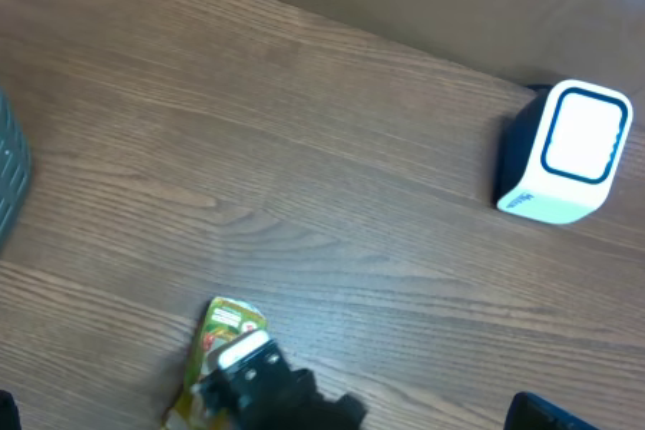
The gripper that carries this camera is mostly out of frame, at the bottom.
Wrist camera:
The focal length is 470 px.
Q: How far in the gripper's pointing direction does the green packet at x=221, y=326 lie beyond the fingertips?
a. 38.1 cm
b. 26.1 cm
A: b. 26.1 cm
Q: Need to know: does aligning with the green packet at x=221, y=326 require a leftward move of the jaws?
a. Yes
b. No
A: a. Yes
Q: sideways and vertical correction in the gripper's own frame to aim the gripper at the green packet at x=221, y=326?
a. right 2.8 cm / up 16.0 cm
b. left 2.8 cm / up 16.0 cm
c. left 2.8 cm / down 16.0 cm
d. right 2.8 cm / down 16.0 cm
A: c. left 2.8 cm / down 16.0 cm
